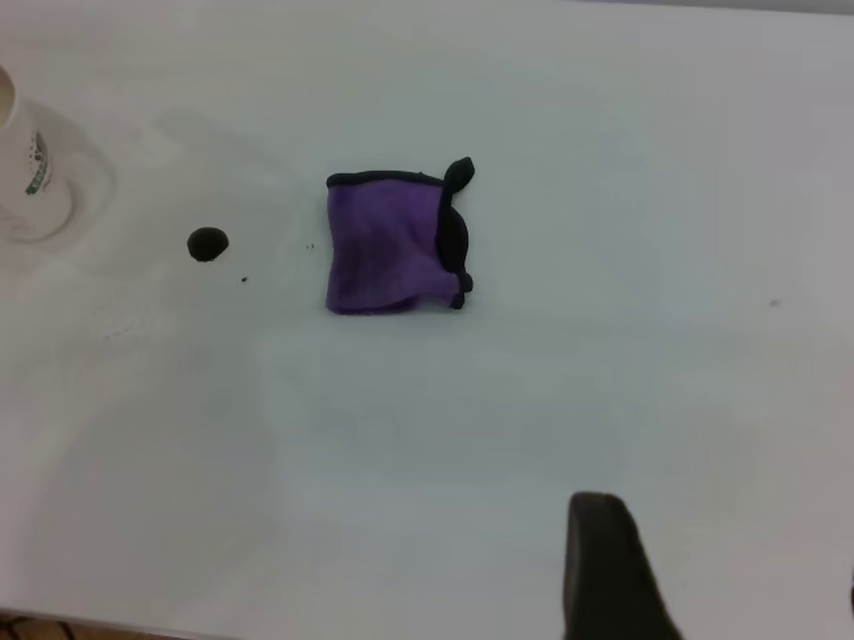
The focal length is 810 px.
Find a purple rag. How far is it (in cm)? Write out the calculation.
Position in the image: (398, 232)
Edges: (332, 236), (467, 236)
Apparent span = 467 - 332 = 135 px
Real span ≈ 9.7 cm
Distance = focal length × real span / apparent span = 810 × 9.7 / 135 = 58.2 cm
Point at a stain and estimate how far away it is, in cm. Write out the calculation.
Position in the image: (208, 240)
Edges: (193, 257), (220, 229)
Apparent span = √((220 - 193)² + (257 - 229)²) = 39 px
Real span ≈ 2.9 cm
Distance = focal length × real span / apparent span = 810 × 2.9 / 39 = 60.2 cm
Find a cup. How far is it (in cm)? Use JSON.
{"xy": [36, 207], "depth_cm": 58.6}
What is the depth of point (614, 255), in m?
0.57
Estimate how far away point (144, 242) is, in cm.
60.7
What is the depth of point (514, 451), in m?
0.50
